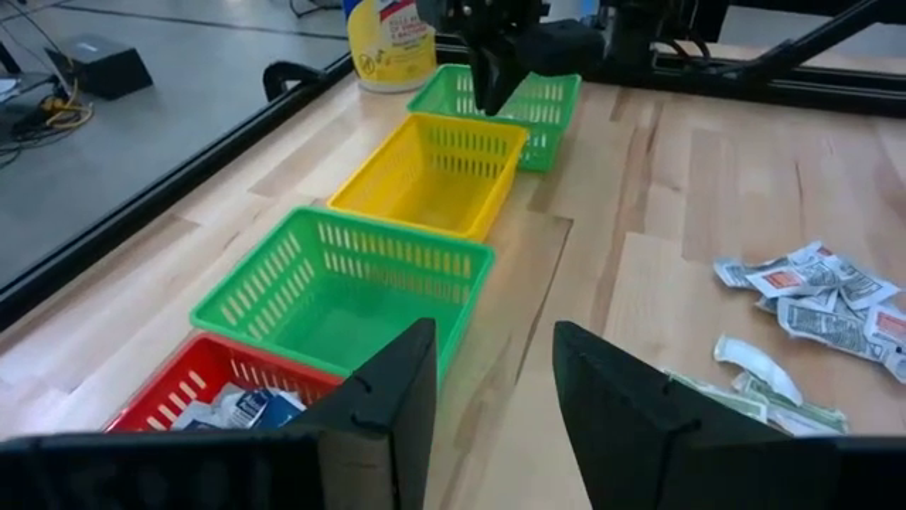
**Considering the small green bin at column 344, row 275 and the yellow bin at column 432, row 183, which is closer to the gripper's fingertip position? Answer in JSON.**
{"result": "small green bin"}

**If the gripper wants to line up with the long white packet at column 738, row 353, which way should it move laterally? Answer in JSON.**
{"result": "right"}

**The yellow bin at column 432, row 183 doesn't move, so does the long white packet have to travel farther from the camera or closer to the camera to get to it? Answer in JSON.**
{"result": "farther"}

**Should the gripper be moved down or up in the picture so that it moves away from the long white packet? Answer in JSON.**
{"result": "up"}

